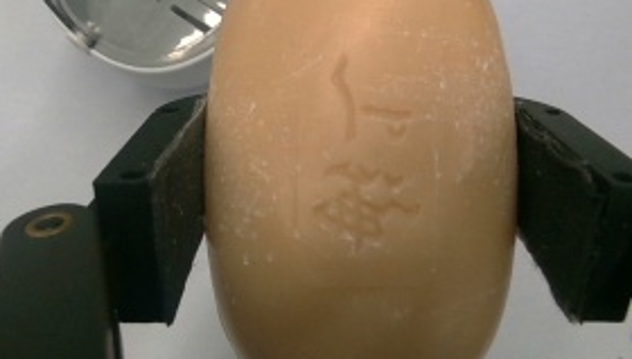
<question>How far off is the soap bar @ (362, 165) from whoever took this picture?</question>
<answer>77 mm</answer>
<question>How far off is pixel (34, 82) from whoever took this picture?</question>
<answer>206 mm</answer>
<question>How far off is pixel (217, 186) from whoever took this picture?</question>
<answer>86 mm</answer>
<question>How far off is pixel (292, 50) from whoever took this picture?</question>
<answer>81 mm</answer>
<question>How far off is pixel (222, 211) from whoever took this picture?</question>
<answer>85 mm</answer>
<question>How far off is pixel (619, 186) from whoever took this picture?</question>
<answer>69 mm</answer>
